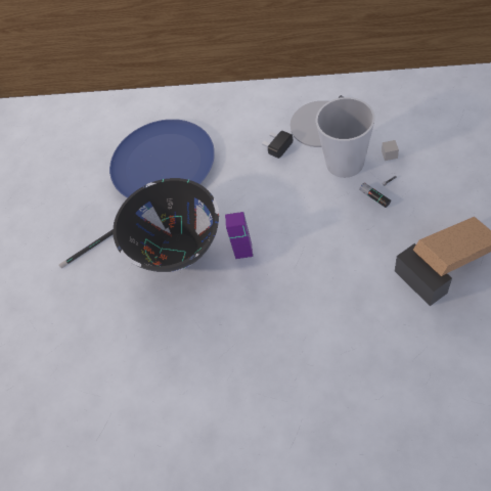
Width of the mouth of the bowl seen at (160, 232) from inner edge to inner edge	15 cm
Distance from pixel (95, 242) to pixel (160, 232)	11 cm
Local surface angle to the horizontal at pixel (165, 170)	0 degrees
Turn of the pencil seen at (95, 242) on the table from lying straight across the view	36 degrees
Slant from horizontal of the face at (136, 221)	61 degrees
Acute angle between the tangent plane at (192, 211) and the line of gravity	33 degrees
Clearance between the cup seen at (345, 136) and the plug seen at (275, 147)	6 cm
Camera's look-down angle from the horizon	58 degrees
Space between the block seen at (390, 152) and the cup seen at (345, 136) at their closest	3 cm
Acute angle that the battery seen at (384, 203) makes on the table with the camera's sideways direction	47 degrees
